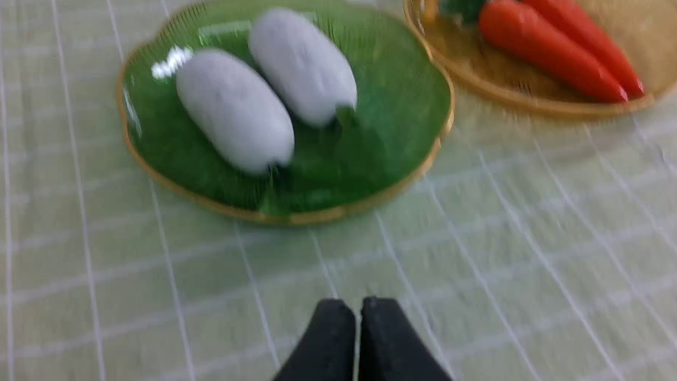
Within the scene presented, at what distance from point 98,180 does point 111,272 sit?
0.08 meters

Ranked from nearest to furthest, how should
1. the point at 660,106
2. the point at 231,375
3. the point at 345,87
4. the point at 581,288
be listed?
the point at 231,375 < the point at 581,288 < the point at 345,87 < the point at 660,106

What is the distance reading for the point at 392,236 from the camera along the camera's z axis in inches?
17.96

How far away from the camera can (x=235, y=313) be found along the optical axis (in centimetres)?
41.5

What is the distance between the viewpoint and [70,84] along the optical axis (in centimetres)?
54.9

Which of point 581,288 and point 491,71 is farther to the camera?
point 491,71

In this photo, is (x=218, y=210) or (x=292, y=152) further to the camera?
(x=292, y=152)

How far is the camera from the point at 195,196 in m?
0.44

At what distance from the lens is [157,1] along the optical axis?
2.067 feet

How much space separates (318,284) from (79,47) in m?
0.32

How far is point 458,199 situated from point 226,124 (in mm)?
173

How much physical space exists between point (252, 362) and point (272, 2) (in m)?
0.32

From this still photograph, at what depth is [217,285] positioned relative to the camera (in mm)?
427

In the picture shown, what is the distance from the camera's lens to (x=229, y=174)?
489mm

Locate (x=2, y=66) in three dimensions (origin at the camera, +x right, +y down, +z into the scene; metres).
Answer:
(-0.277, -0.103, 0.559)

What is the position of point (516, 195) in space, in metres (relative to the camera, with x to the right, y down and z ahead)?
(0.129, 0.004, 0.484)

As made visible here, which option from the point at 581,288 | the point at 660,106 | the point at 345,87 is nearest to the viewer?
the point at 581,288

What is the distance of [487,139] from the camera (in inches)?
20.36

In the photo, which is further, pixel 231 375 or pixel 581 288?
pixel 581 288

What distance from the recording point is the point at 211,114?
473 millimetres

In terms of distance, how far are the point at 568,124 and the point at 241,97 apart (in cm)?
26.1

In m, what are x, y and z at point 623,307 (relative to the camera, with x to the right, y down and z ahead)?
(0.188, 0.077, 0.443)

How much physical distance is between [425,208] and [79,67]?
0.31 meters
